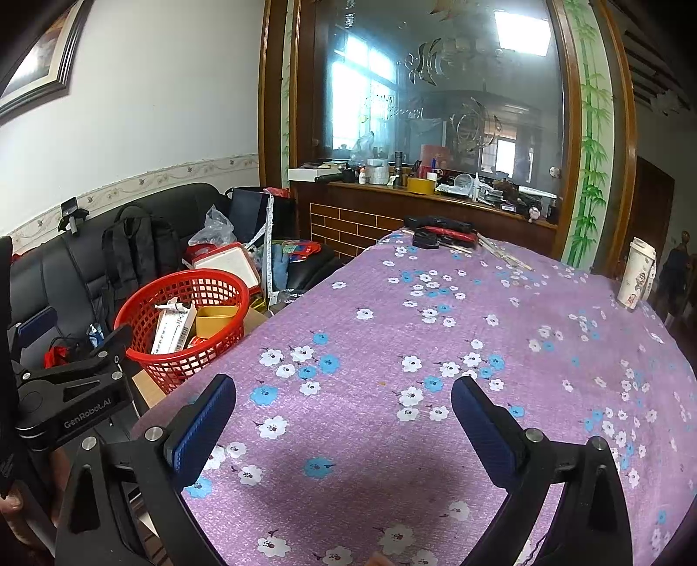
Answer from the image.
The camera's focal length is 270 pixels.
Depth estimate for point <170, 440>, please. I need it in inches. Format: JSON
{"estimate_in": 2.4}
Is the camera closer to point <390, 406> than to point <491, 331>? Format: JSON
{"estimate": true}
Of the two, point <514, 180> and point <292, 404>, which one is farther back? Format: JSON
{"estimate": "point <514, 180>"}
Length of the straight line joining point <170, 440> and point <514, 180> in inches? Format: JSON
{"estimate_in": 46.4}
